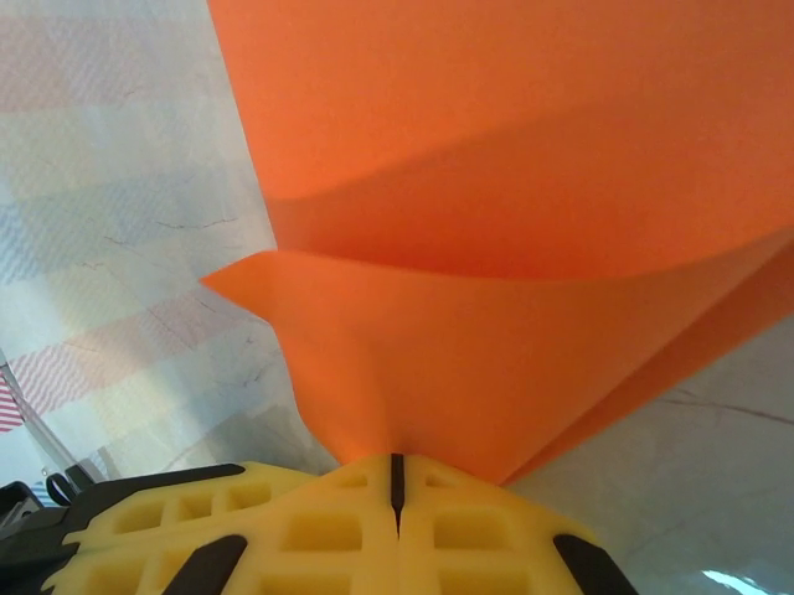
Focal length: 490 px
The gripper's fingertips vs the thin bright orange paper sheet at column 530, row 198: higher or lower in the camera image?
lower
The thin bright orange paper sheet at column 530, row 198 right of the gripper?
yes
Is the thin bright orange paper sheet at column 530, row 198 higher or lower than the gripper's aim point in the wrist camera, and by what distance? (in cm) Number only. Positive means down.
-5.6
